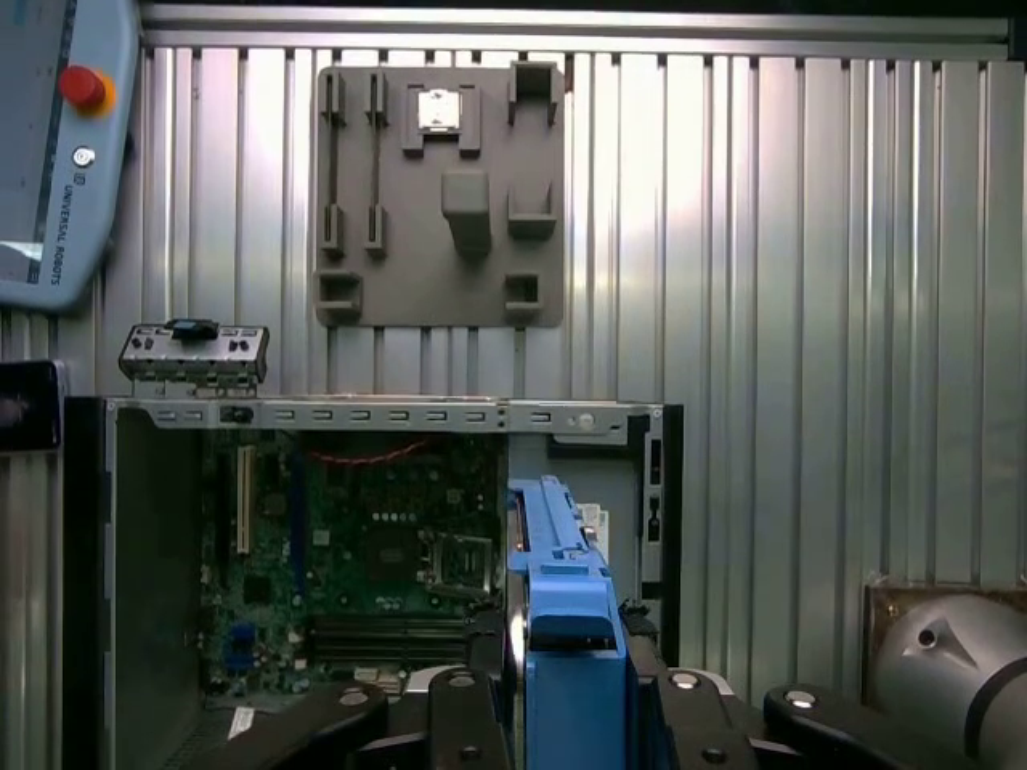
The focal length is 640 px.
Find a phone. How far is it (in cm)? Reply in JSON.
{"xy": [29, 384], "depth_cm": 52.1}
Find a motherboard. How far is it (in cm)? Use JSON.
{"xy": [350, 549], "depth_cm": 51.9}
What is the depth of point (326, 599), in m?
0.519
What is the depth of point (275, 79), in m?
0.537
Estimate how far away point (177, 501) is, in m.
0.467
